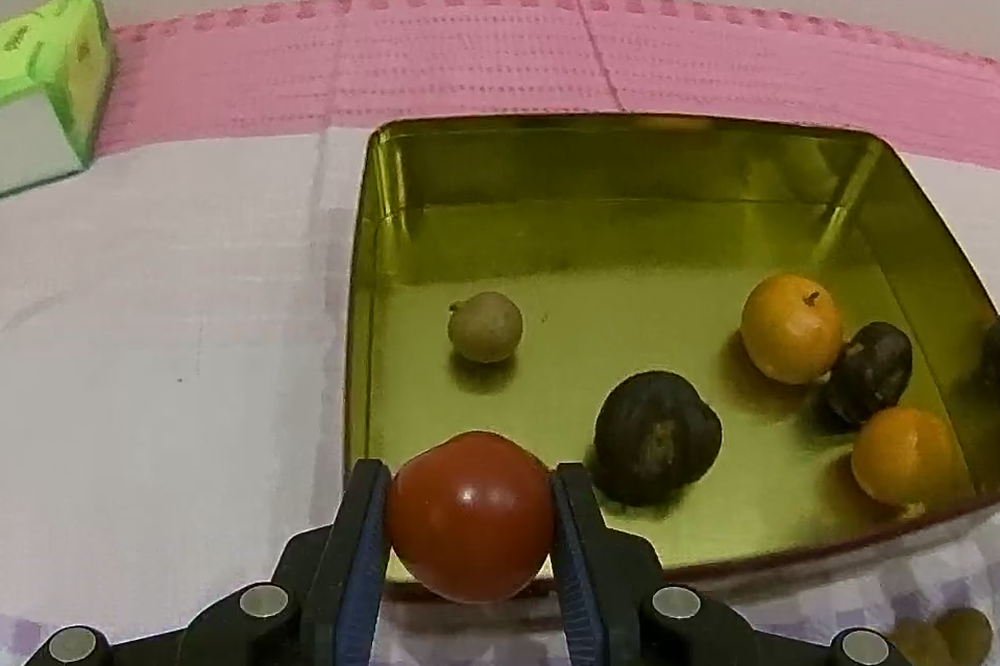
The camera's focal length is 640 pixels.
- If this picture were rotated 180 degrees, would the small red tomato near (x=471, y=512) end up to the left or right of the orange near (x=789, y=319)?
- right
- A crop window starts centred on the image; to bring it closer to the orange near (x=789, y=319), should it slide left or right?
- right
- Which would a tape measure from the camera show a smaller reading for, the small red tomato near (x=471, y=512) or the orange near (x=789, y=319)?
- the small red tomato
